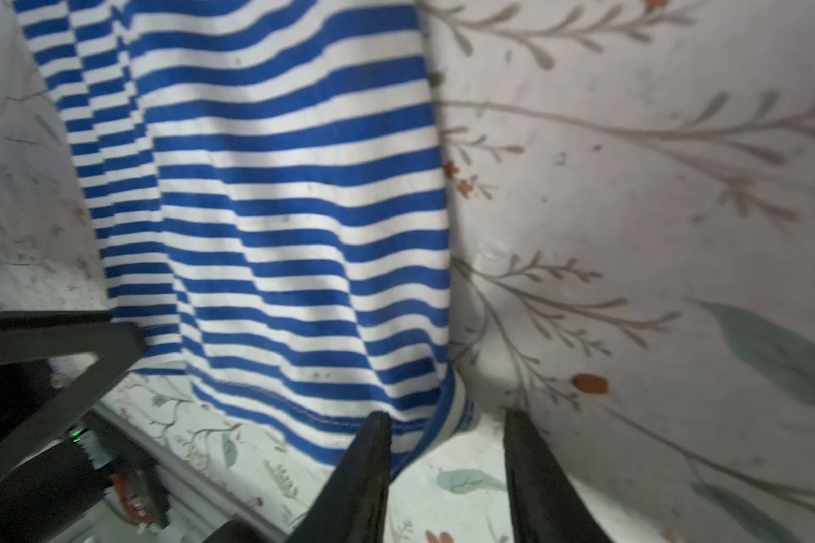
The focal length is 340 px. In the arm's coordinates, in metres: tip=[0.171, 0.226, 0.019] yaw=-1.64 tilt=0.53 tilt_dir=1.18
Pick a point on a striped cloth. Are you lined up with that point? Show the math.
Striped cloth: pixel (229, 59)
Going straight down, the gripper lands at: (450, 435)
Error right in the picture: about -0.069 m
Error up in the picture: about 0.092 m
Picture right, in the arm's axes = (cos(yaw), sin(yaw)) = (cos(-1.64), sin(-1.64)) = (-0.069, -0.998)
Picture up, in the arm's axes = (-sin(yaw), cos(yaw)) = (0.998, -0.069)
Move = error right * picture right + error up * picture up = -0.069 * (-0.069, -0.998) + 0.092 * (0.998, -0.069) = (0.097, 0.063) m
Goal = tip + move = (0.171, 0.226) + (0.097, 0.063) = (0.268, 0.289) m
Length of the move = sqrt(0.097^2 + 0.063^2) = 0.116 m
Lined up (within 0.02 m)? 0.116 >= 0.02, so no
